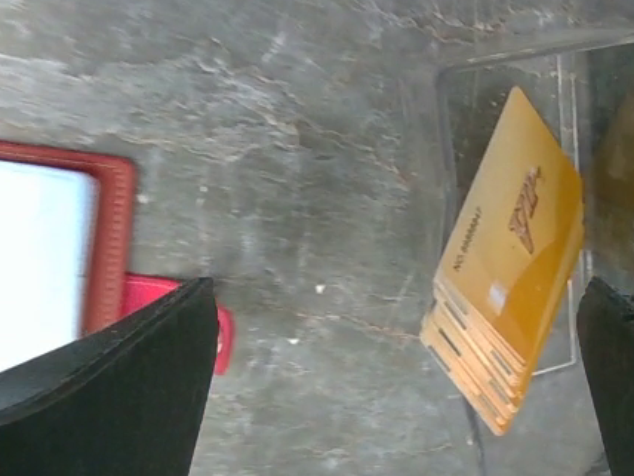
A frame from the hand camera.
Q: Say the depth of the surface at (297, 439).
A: 271 millimetres
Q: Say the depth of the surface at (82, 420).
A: 92 millimetres
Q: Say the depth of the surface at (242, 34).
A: 215 millimetres
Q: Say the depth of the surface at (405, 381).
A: 270 millimetres
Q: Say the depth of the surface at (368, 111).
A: 230 millimetres
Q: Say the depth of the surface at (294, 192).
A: 236 millimetres
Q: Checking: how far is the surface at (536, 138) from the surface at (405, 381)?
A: 115 millimetres
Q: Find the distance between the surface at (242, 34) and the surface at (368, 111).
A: 50 millimetres
